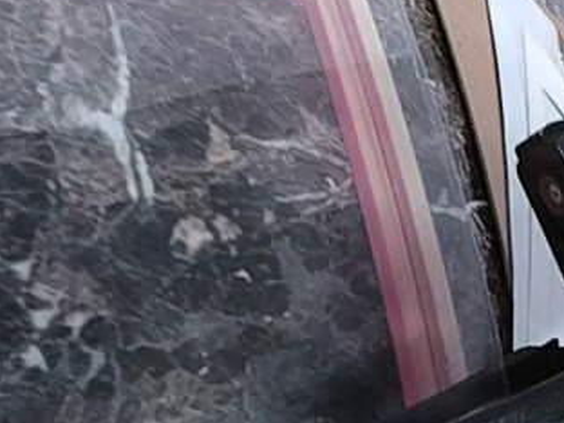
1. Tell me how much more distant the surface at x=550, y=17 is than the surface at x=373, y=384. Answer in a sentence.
My estimate is 33.0cm.
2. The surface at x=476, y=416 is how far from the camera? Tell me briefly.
Approximately 16.0cm.
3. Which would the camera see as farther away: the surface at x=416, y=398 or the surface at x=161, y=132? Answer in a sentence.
The surface at x=416, y=398 is the farther one.
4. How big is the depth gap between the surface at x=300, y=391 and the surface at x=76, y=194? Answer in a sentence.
The surface at x=300, y=391 is 3.5cm farther back.
